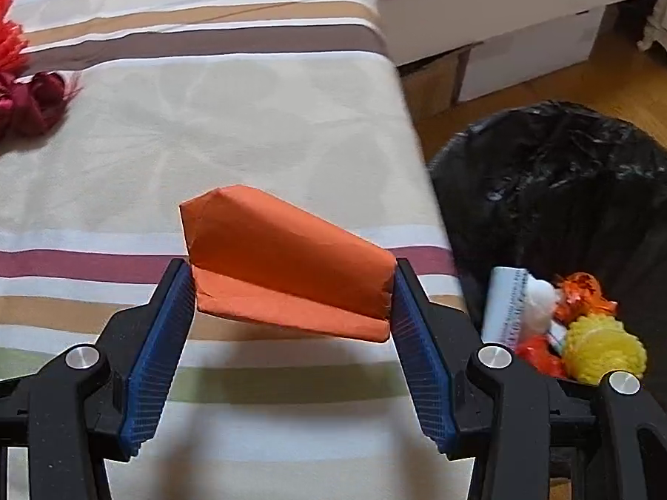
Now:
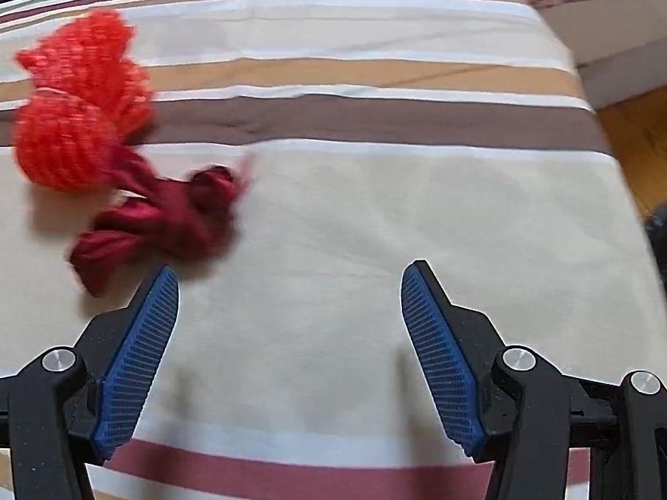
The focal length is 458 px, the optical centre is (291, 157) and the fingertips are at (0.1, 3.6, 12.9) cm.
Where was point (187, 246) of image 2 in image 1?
[28, 123]
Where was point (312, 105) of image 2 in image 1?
[134, 40]
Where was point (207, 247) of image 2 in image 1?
[43, 126]
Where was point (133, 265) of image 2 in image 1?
out of view
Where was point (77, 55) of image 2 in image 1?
out of view
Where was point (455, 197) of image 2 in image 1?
[224, 84]
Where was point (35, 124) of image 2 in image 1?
out of view
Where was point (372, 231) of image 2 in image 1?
[156, 109]
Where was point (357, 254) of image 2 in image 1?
[142, 122]
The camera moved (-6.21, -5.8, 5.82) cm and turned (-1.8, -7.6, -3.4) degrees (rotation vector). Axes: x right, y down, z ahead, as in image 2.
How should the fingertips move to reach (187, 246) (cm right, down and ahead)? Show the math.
Match in image 1: (28, 123)
Lens distortion: significant, but it mostly cancels in the depth
With the camera's turn undone = (28, 123) rotated by (1.8, 7.6, 3.4) degrees = (105, 98)
Shift in y = 98 - 246 = -148 px
Pixels from centre = 98 - 157 = -59 px
Depth = (focal length * move down - pixels from centre * move ahead) / shift = (458 * (-5.8) - (-59) * 5.82) / (-148) = (-2656.4 - (-343.38)) / (-148) = -2313.02 / (-148) = 15.6 cm
Right of the camera ~ -3.7 cm
Down from the camera ~ 3.2 cm
Offset = (right, down, depth) - fingertips = (-3.7, 3.2, 15.6) - (0.1, 3.6, 12.9) = (-3.8, -0.4, 2.7) cm
Would closing now pinch that exact spot? no
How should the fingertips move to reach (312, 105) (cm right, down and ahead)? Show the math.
Match in image 1: (134, 40)
Lens distortion: too large to triangulate
Estimated depth ~ 20.0 cm
Right of the camera = (x - centre x) * depth / focal length = (312 - 291) * 20.0 / 458 = 0.9 cm
Down from the camera = (y - centre y) * depth / focal length = (105 - 157) * 20.0 / 458 = -2.3 cm
Offset = (right, down, depth) - fingertips = (0.9, -2.3, 20.0) - (0.1, 3.6, 12.9) = (0.8, -5.9, 7.1) cm
Would closing now pinch that exact spot? no
